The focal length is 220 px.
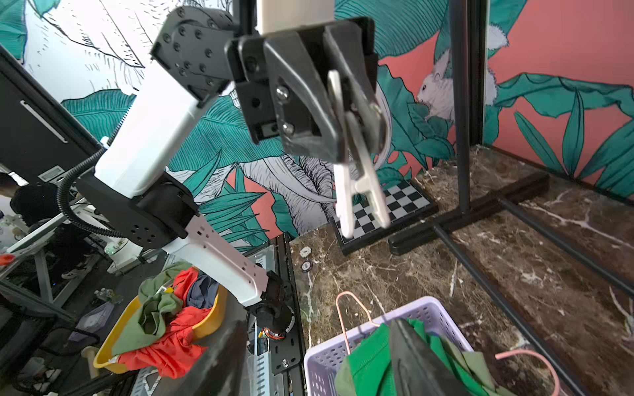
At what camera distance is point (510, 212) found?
0.50 metres

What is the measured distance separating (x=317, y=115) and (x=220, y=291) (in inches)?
26.03

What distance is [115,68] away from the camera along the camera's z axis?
0.49 metres

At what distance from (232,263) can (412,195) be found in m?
0.52

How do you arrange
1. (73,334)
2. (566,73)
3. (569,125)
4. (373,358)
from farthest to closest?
(73,334)
(569,125)
(566,73)
(373,358)

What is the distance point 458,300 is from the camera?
0.44m

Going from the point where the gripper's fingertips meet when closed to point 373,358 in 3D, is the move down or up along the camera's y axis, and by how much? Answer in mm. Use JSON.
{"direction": "down", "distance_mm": 159}

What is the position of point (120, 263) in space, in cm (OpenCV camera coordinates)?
(-94.9, 27.4, 108.3)

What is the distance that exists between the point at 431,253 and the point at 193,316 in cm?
61.4

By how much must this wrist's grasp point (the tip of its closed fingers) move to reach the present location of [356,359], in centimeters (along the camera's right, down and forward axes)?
(6.3, 16.5, 23.4)

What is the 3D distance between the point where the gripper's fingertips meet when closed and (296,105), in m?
0.12

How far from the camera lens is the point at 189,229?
1.186 feet

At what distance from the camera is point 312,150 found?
0.13 metres

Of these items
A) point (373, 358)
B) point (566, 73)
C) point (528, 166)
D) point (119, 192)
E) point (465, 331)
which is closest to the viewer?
point (119, 192)

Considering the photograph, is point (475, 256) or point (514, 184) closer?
point (475, 256)

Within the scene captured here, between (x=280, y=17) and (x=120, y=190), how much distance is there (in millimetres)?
292

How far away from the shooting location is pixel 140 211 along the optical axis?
0.30 m

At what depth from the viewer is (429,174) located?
726 mm

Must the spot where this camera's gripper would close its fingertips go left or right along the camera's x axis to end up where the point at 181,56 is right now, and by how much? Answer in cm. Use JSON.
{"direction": "left", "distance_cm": 11.8}

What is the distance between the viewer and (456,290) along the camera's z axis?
17.88 inches

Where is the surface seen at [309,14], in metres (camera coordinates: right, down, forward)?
(-0.003, -0.113, 0.142)

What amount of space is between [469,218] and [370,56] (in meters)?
0.53

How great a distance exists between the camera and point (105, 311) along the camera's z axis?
2284 mm

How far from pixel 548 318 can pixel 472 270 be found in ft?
0.39

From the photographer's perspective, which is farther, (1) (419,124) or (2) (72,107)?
(1) (419,124)

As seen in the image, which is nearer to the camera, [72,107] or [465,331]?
[465,331]

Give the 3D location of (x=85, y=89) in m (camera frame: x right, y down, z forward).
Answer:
(-0.516, -0.241, 0.501)
